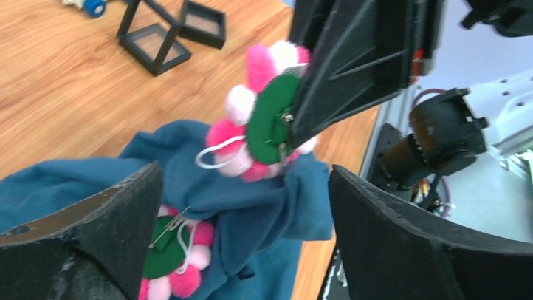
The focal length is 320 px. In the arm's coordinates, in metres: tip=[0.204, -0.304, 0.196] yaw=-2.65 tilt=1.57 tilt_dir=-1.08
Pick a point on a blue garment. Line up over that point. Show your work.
Blue garment: pixel (272, 211)
Spot straight below the gripper: (245, 171)
Error right in the image ≈ 0.025 m
Error up in the image ≈ -0.006 m
Image right, in the arm's axes = (cos(yaw), sin(yaw)) = (cos(-2.65), sin(-2.65)) = (-0.882, -0.472)
Image up, in the arm's axes = (-sin(yaw), cos(yaw)) = (0.472, -0.882)
Move = error right × image right + error up × image up = 0.025 × (-0.882, -0.472) + (-0.006) × (0.472, -0.882) = (-0.025, -0.007) m
New position = tip + move = (0.204, -0.304) + (-0.025, -0.007) = (0.179, -0.311) m
Length of the move = √((-0.025)² + (-0.007)²) = 0.026 m
Already lined up (within 0.02 m)? 0.026 ≥ 0.02, so no
